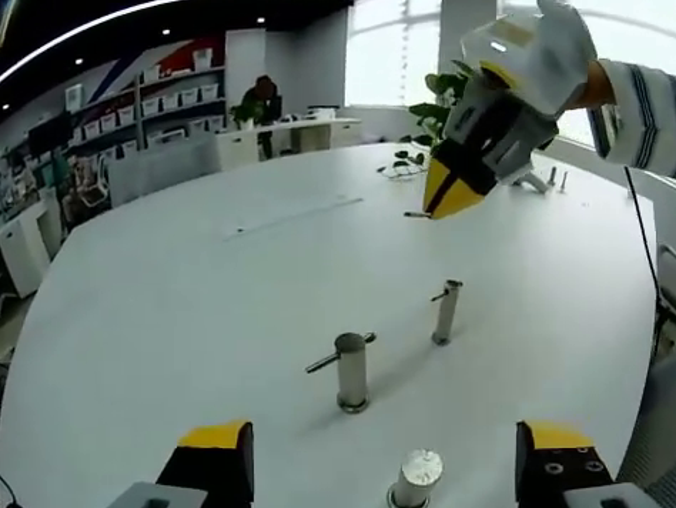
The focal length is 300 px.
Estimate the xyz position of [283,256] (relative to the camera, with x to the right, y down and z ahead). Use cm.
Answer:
(-7.7, 0.2, 41.9)

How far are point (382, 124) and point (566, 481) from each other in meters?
3.683

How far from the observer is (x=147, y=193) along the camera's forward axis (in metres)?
0.892

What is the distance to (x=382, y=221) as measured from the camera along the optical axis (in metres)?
0.508

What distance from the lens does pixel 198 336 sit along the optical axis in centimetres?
28.2

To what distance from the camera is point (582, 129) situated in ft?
5.148

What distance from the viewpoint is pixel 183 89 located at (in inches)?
150.78

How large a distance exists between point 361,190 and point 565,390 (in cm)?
56.7

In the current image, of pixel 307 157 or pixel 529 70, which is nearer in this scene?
pixel 529 70

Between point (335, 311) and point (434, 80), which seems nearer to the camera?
point (335, 311)

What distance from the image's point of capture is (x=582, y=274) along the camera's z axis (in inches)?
13.74

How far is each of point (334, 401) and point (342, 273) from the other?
7.18 inches

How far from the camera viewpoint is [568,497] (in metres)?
0.040

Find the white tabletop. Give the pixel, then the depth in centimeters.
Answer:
[190, 304], 33.0 centimeters

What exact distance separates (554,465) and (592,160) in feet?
7.928

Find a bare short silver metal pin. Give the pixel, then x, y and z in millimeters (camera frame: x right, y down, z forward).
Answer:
(412,481), at (30, 99, 102)

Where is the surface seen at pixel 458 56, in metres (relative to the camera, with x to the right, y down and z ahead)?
(1.015, -1.890, 2.211)

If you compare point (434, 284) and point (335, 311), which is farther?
point (434, 284)

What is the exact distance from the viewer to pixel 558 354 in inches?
8.88
